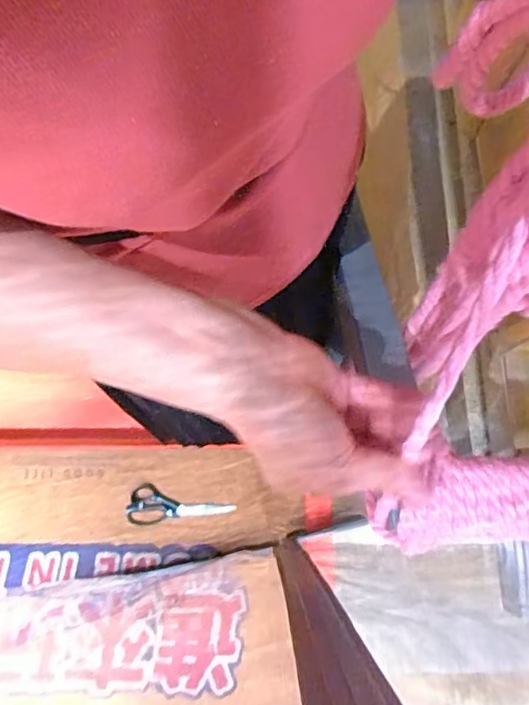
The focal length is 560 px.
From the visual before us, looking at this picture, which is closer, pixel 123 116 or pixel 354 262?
pixel 123 116

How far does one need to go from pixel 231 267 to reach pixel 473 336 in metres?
0.197

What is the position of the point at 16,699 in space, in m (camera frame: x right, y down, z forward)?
(-0.426, 0.595, 0.971)

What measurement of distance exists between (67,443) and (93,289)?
34.13 inches

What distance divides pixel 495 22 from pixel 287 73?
13.1 centimetres

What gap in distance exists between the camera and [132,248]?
37.2 centimetres

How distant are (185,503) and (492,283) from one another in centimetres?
87.1

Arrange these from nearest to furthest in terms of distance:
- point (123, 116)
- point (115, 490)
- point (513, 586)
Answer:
point (123, 116) → point (513, 586) → point (115, 490)

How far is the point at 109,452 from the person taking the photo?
41.35 inches

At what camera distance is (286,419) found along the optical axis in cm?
27.5

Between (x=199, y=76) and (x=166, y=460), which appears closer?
(x=199, y=76)

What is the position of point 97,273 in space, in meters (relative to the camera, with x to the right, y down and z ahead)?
(-0.085, -0.041, 0.285)

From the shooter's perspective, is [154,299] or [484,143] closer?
[154,299]

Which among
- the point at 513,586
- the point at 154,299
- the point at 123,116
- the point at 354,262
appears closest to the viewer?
the point at 123,116

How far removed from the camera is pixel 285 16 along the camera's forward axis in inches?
8.36

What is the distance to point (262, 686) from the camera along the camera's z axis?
0.973m

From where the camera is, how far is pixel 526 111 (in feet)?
3.075

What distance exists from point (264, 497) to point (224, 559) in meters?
0.129

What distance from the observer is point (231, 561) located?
1.016 metres

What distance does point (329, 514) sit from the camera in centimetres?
104.5

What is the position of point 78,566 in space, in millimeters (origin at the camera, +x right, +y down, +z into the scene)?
(-340, 390, 1027)

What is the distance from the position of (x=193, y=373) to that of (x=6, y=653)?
98.5 centimetres

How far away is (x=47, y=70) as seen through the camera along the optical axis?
0.580 feet
